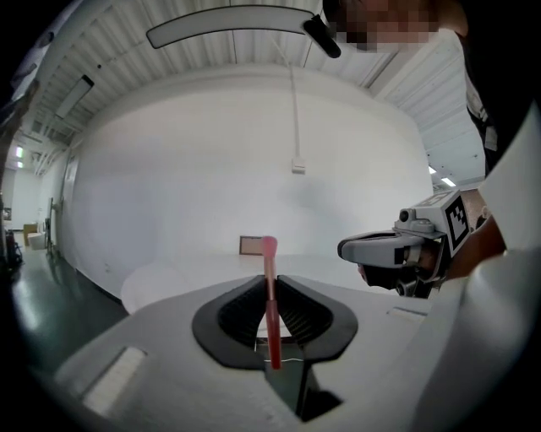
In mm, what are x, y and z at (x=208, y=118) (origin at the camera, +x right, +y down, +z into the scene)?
(-501, -775, 826)

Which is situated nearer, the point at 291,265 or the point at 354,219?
the point at 291,265

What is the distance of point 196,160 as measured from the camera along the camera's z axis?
2.634 ft

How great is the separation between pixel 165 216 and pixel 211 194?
15.74 inches

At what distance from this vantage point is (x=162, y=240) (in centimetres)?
76.1

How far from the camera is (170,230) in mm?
768

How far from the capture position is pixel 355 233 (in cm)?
85.1

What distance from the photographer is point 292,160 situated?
32.58 inches

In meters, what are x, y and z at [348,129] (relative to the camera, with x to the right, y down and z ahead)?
(0.704, -0.763, 0.913)

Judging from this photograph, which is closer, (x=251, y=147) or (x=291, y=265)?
(x=291, y=265)

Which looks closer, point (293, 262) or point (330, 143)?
point (293, 262)

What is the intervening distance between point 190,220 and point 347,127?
4.909ft

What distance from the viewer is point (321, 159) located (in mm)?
868

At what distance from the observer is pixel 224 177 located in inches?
31.95

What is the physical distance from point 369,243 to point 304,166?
2.526ft

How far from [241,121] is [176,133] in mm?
554

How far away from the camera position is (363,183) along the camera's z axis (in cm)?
88.4
